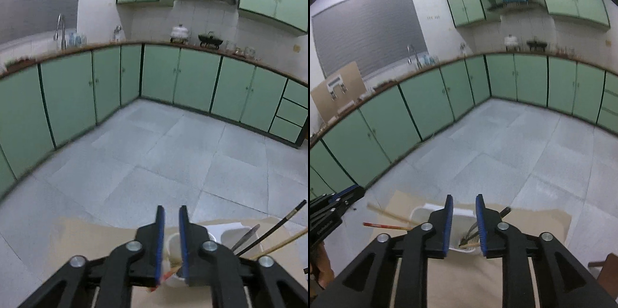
Weighing point (117, 52) against point (41, 188) for camera distance, the nearer is point (41, 188).
Relative to the camera, point (240, 227) sits at a depth of 0.258 m.
Measured from the camera, point (73, 137) sits behind point (136, 184) by 0.337 m.
From the viewpoint of this photo, point (247, 158) is 1.480 m away.
